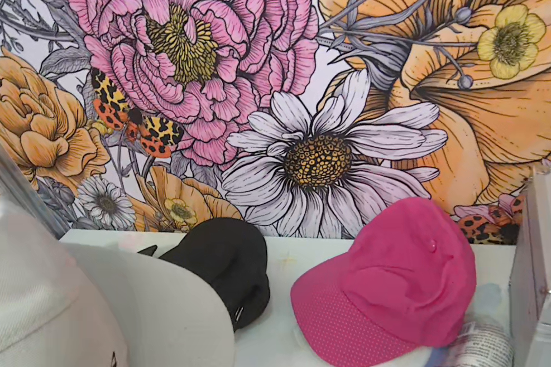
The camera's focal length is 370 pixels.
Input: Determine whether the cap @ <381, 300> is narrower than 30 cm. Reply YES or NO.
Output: YES
